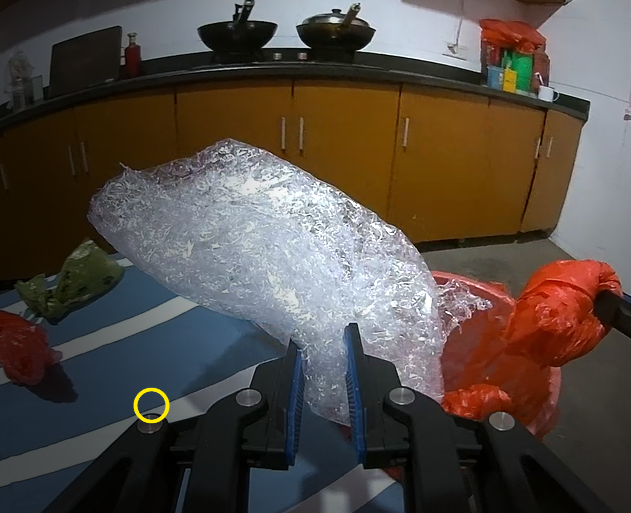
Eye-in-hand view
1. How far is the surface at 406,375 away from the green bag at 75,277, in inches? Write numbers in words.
fifteen inches
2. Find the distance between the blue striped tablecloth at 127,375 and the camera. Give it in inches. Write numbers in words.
ten inches
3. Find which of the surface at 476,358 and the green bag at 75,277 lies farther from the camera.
the surface at 476,358
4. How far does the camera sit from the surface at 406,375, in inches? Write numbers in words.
five inches
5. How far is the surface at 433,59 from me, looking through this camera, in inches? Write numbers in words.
fifty-seven inches
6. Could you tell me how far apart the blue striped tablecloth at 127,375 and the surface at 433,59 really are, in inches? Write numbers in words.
seventy-three inches
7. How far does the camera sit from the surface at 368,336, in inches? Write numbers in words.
five inches
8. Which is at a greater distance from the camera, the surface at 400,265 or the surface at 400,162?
the surface at 400,162
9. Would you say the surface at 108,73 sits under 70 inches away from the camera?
yes
